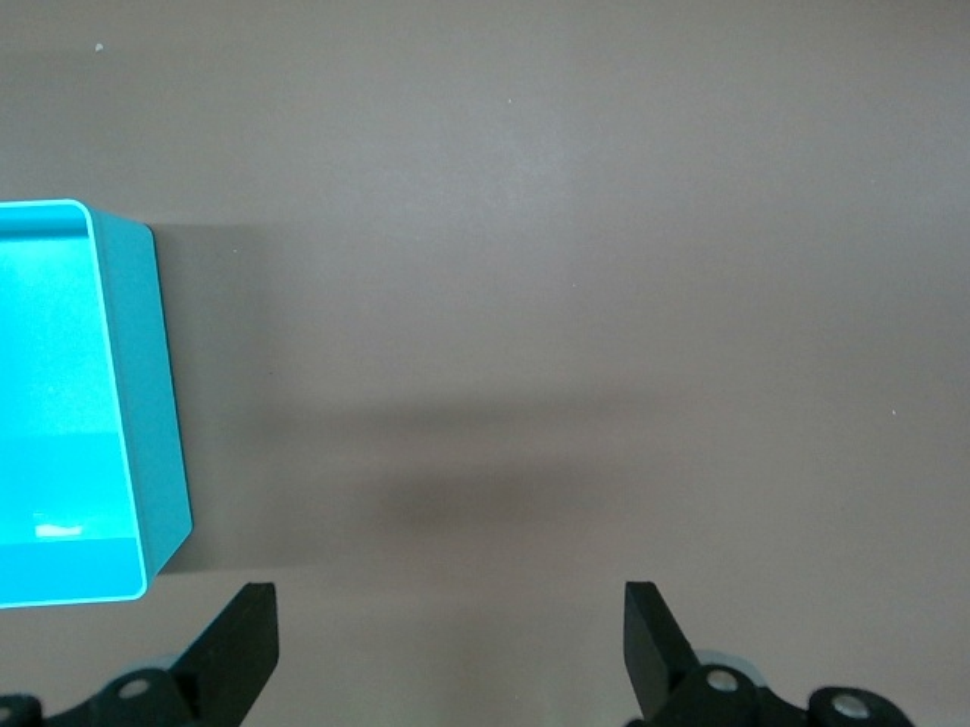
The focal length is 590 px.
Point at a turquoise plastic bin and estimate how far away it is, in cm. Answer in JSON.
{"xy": [96, 515], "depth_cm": 57.5}
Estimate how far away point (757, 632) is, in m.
0.62
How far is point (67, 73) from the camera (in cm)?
50.6
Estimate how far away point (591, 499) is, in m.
0.58
